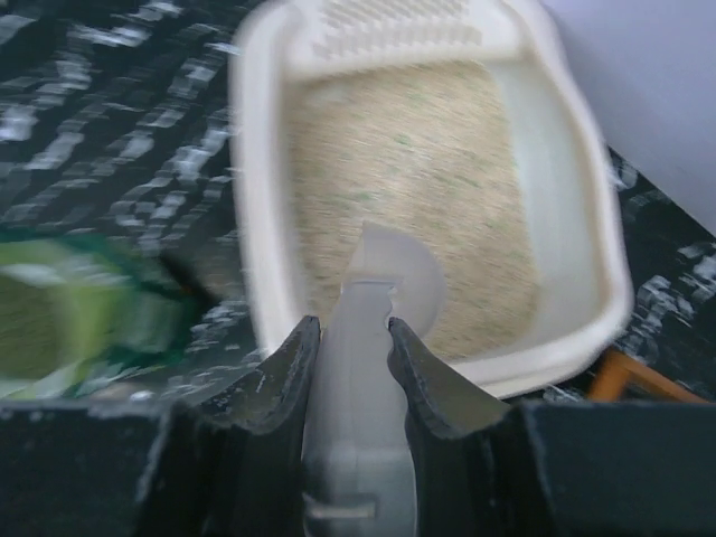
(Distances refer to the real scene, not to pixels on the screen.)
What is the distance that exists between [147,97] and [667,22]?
0.468 metres

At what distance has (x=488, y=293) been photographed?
421mm

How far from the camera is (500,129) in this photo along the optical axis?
445 millimetres

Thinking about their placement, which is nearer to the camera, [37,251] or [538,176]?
[37,251]

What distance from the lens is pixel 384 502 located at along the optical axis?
0.091 m

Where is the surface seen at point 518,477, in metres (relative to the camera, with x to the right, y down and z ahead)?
(0.014, 0.018, 0.039)

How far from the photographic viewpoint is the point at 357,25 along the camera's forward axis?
368mm

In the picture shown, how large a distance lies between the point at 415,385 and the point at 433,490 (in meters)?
0.027

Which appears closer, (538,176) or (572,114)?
(572,114)

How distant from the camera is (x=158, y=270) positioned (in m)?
0.427

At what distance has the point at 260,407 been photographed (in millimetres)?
76

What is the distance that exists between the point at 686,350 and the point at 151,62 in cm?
61.8

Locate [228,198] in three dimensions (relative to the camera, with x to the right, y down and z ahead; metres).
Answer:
(-0.134, -0.075, 0.438)

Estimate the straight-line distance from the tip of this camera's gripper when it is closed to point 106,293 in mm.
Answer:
202

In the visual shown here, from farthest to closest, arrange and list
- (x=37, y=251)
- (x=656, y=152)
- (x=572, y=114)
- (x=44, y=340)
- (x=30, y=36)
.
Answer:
1. (x=30, y=36)
2. (x=656, y=152)
3. (x=572, y=114)
4. (x=37, y=251)
5. (x=44, y=340)

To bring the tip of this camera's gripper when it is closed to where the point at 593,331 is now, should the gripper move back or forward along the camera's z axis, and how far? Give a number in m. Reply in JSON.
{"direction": "forward", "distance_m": 0.121}

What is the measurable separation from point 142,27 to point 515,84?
1.287 feet

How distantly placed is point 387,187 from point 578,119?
0.568 ft

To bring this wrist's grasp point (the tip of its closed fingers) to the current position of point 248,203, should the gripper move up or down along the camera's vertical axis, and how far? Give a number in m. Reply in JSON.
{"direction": "up", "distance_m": 0.076}

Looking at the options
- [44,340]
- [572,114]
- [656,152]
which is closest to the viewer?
[44,340]

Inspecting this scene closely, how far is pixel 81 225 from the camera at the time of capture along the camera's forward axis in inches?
16.99

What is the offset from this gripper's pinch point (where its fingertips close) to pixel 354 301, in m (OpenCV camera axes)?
(-0.001, -0.009, 0.009)

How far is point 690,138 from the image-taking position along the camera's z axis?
37.8 centimetres

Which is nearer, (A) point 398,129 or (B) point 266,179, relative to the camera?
(B) point 266,179

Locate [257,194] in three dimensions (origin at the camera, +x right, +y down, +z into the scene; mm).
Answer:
(-70, -53, 291)

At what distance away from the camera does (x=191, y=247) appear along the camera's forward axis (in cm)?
43.1

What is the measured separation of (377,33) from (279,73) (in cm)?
9.4
